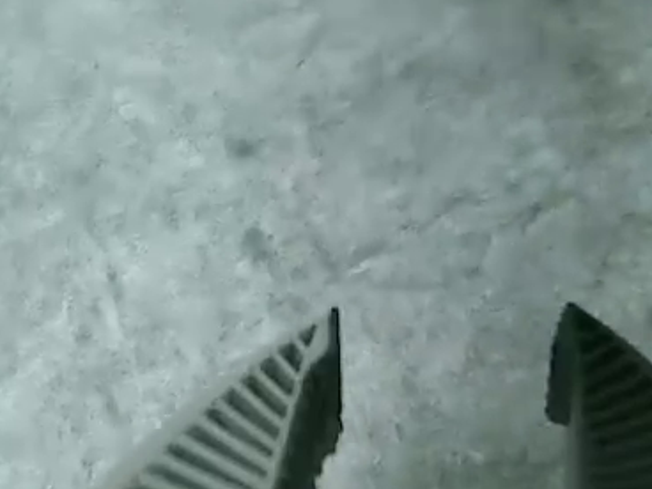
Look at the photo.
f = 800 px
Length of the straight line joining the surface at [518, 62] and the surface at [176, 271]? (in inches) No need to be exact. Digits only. 4
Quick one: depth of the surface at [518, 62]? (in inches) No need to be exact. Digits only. 8
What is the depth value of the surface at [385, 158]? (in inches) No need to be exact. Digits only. 9
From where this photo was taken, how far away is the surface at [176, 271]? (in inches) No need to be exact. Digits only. 9
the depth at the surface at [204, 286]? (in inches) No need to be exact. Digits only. 9
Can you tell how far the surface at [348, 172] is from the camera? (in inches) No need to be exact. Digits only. 9
